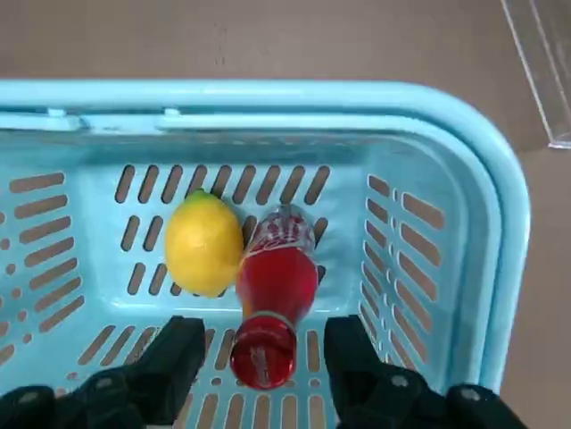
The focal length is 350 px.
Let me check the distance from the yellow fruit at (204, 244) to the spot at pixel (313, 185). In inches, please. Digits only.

4.3

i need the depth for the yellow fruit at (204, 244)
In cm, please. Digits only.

26.8

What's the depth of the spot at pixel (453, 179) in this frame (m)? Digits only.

0.146

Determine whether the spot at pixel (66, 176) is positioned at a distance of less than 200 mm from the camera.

no

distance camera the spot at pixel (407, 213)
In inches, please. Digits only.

8.3

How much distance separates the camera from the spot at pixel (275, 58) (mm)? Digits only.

283

